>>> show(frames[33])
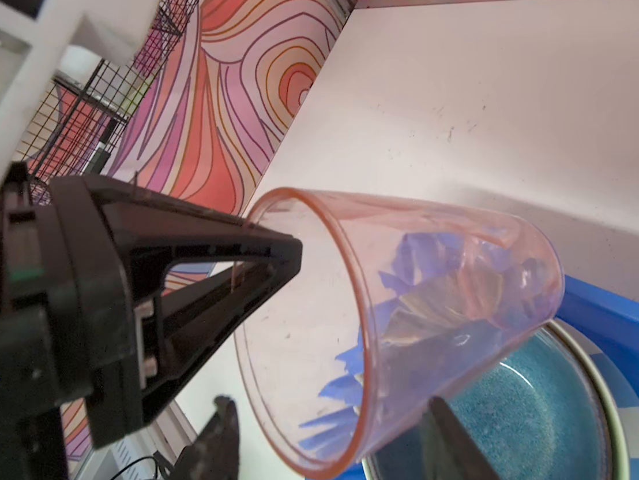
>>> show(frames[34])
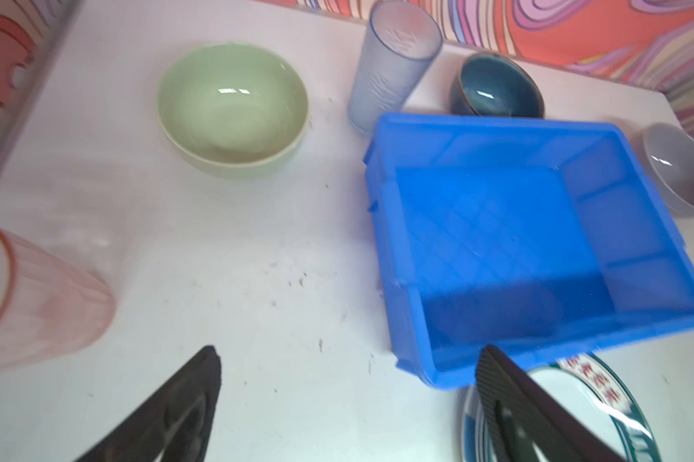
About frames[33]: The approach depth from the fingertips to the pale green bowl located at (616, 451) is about 2.2 inches.
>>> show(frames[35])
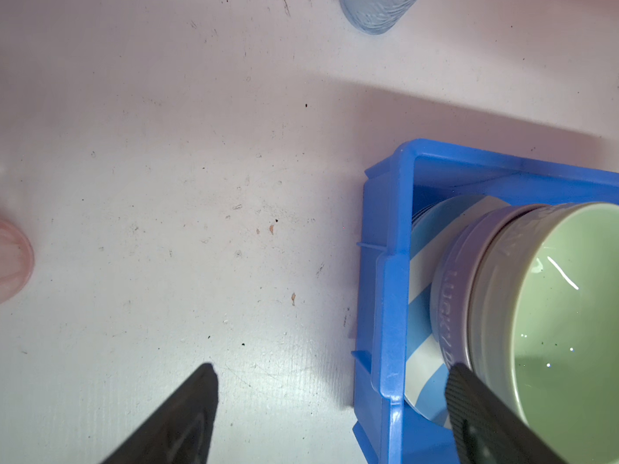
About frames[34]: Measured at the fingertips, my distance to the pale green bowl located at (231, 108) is 14.1 inches.
